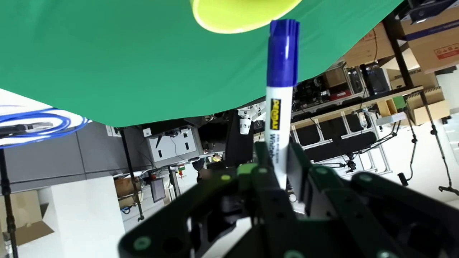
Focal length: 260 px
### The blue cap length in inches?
1.4 in

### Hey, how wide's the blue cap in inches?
0.6 in

